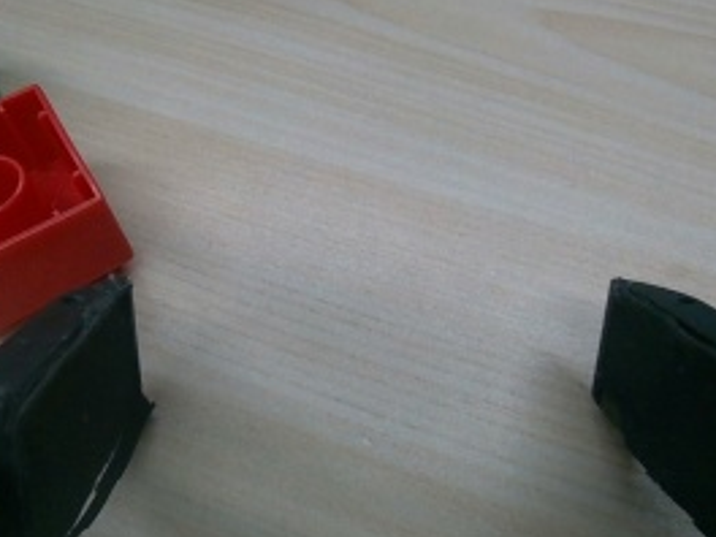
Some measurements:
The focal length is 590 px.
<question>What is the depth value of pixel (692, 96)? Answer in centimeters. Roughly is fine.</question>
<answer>14</answer>
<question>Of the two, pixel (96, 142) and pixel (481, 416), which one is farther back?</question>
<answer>pixel (96, 142)</answer>
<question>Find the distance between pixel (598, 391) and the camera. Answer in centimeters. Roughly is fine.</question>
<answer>10</answer>
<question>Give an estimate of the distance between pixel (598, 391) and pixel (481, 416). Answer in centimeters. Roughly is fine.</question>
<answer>2</answer>
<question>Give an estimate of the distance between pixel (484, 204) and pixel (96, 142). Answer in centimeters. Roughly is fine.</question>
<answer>9</answer>
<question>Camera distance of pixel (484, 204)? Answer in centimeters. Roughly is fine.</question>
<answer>13</answer>
